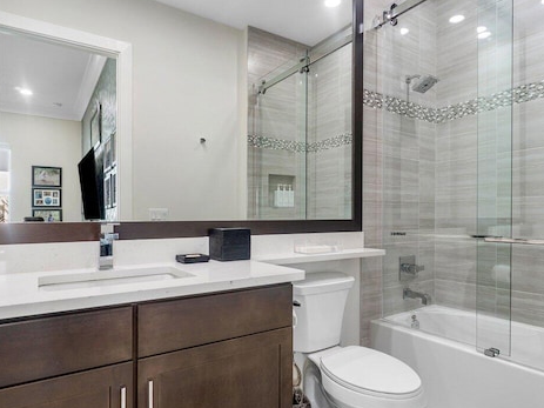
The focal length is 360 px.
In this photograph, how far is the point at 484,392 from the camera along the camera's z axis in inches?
66.0

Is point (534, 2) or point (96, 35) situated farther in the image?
point (534, 2)

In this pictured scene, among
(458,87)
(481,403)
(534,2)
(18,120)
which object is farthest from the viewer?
(458,87)

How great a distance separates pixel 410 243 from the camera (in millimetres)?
2352

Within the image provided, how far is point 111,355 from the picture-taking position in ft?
3.16

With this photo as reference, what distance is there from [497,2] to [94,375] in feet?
8.30

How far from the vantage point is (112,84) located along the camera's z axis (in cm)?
147

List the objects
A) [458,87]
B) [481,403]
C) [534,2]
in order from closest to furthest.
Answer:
[481,403], [534,2], [458,87]

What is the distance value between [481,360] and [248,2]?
6.78 feet

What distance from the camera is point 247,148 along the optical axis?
5.77 ft

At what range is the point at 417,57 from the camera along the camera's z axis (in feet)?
7.81

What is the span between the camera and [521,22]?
207cm

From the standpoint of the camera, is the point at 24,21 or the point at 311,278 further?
the point at 311,278

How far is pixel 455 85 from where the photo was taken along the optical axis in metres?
2.44

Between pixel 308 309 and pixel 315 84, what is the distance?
1224 millimetres

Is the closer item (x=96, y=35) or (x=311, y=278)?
(x=96, y=35)

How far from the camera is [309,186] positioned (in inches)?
78.2

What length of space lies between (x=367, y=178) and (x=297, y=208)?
0.54m

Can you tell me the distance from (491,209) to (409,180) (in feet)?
1.88

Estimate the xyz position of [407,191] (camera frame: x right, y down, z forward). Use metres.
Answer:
(0.91, -0.09, 2.36)

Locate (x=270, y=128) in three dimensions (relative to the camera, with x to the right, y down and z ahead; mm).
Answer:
(1, -380, 1853)

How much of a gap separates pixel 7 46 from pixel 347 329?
2009 mm

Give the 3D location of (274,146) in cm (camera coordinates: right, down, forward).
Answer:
(2, -29, 187)
